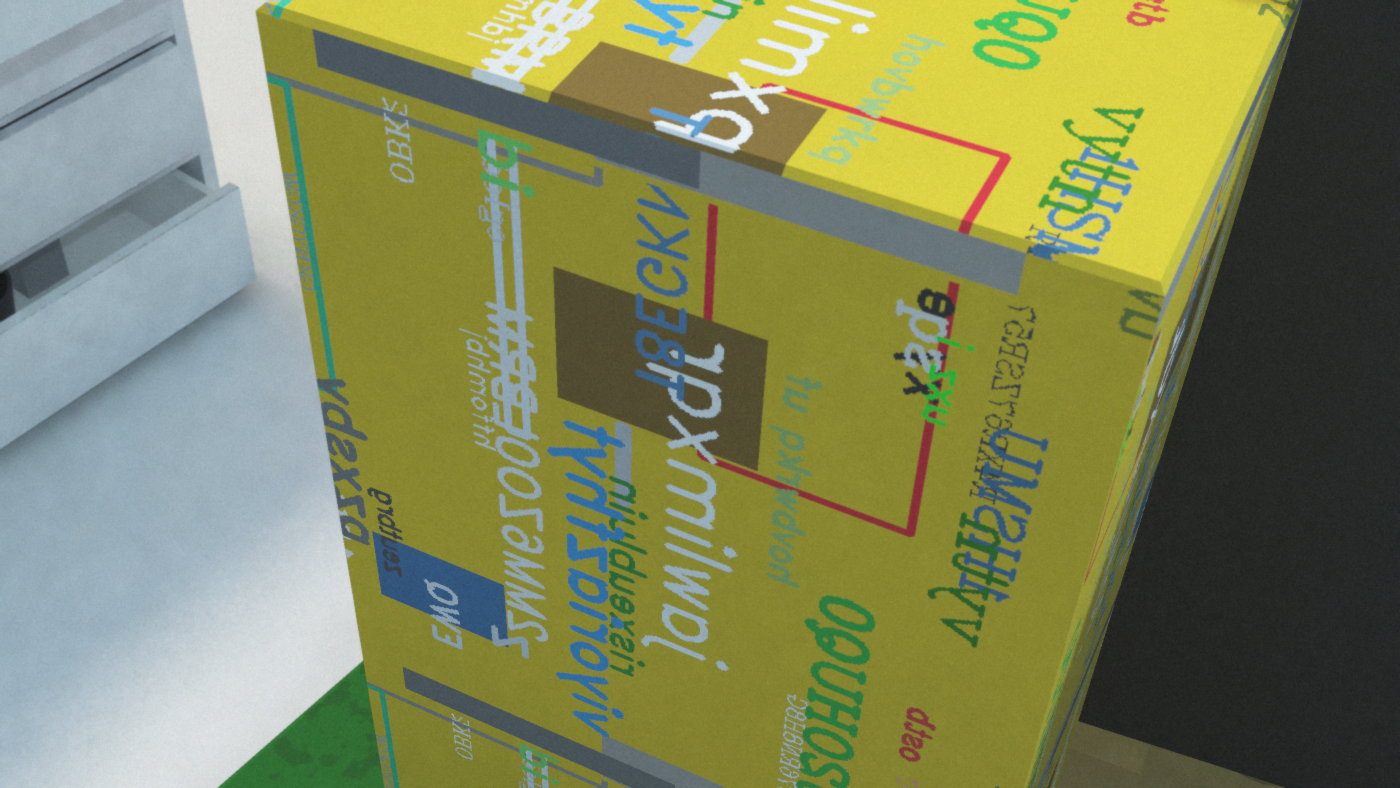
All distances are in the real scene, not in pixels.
As the crow flies, pixel 887,564 to pixel 513,201 is 5.5 cm.
As the crow flies, pixel 1317,133 to pixel 459,671 is 13.3 cm.
As the crow flies, pixel 134,176 to pixel 96,187 is 3.8 cm.
Pixel 513,201 sits 17.5 cm from the camera.
Between pixel 134,176 and pixel 887,564, the one that comes first in depth is pixel 887,564.
Between pixel 96,187 and pixel 1317,133, the greater distance from the camera belongs to pixel 96,187.
Pixel 459,671 is at a depth of 23.8 cm.
